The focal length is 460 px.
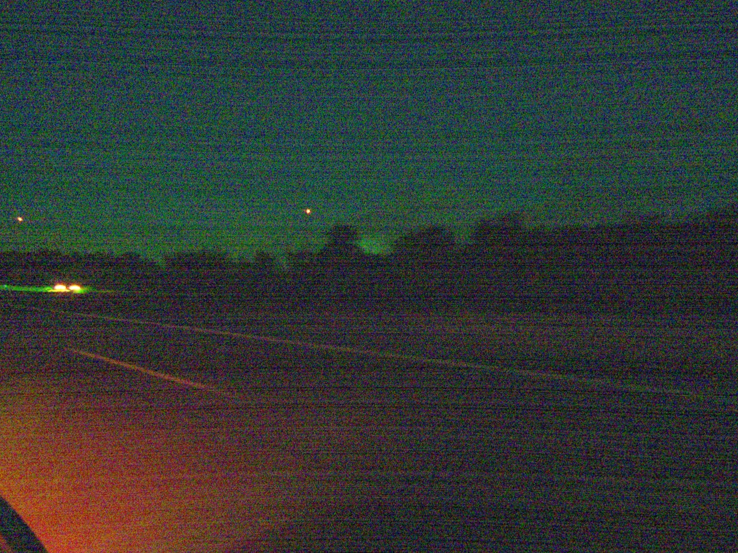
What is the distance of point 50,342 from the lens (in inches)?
455

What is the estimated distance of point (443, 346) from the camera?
1017 cm

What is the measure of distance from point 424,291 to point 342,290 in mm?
9086

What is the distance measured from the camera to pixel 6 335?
13335mm

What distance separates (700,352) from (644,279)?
2371 cm

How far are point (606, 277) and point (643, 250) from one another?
129ft

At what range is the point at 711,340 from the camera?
742 cm

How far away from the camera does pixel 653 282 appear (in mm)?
26802

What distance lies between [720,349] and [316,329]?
9.14m

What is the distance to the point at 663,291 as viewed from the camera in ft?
84.6

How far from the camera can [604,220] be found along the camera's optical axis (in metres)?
70.6

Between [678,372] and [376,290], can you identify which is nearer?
[678,372]

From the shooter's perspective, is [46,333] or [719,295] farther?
[719,295]

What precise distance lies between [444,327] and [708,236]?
196 feet

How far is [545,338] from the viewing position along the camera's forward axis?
9086mm

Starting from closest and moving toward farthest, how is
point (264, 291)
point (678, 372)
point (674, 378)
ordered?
1. point (674, 378)
2. point (678, 372)
3. point (264, 291)

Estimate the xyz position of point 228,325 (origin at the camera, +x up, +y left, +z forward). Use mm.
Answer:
(-1617, 4756, 15458)

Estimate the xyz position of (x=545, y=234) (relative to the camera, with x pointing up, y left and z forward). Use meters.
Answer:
(6.34, -27.46, 72.33)

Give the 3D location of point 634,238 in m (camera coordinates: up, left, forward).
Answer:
(4.76, -34.78, 61.03)

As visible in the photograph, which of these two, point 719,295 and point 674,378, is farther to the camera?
point 719,295

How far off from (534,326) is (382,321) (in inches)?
154

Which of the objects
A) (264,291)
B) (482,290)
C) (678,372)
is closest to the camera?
(678,372)

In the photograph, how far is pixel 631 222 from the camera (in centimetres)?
6342
